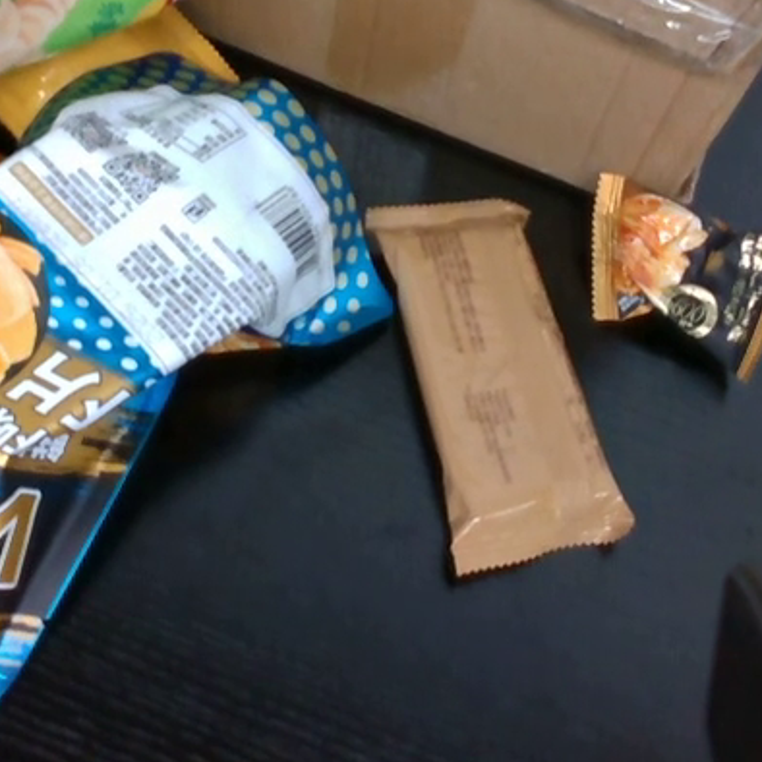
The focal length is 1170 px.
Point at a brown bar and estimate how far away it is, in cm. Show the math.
Pixel: (498, 385)
Edge pixels: (422, 393), (568, 356)
Size in the image = sqrt((568 - 422)^2 + (393 - 356)^2) = 151 px
True size: about 5.6 cm
Distance from the camera = focal length * true size / size in the image = 1170 * 5.6 / 151 = 43.4 cm
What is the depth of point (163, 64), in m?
0.453
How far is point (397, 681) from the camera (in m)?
0.369
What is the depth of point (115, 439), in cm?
37.6
